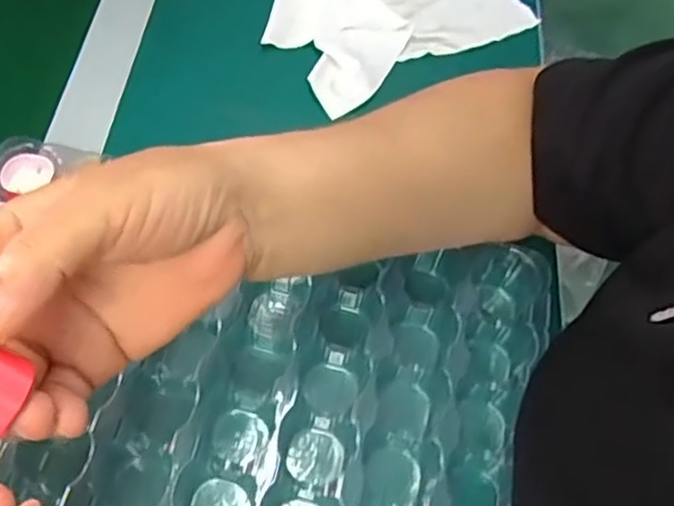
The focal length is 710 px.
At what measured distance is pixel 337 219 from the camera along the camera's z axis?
1.063ft

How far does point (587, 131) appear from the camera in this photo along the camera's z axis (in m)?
0.342

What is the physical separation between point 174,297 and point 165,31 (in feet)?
1.033

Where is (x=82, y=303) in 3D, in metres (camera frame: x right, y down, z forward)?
(-0.099, 0.019, 0.273)

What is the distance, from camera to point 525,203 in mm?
386

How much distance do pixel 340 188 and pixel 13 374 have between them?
0.517 ft

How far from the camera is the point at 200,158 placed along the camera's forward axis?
0.280 metres

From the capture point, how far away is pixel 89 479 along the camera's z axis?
334 mm

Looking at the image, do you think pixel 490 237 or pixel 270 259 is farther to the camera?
pixel 490 237

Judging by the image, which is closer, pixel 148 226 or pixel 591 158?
pixel 148 226

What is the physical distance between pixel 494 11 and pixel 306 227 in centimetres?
31.2

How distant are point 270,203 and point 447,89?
0.141 meters

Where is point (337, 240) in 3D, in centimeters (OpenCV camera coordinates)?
(0.0, -0.6, 33.0)

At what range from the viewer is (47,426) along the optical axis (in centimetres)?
22.8

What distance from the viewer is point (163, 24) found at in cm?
52.7

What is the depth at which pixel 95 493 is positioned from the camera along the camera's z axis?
337mm

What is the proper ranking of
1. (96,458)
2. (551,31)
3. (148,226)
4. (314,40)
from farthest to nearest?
(551,31), (314,40), (96,458), (148,226)

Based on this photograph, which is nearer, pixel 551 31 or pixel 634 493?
pixel 634 493

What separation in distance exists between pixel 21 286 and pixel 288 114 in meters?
0.356

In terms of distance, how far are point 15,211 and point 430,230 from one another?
0.201 metres

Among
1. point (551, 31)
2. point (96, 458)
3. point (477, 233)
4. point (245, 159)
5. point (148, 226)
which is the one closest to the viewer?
point (148, 226)

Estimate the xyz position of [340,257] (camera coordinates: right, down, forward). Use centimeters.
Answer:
(0.1, 0.2, 33.7)

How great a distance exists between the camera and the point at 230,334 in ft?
1.253
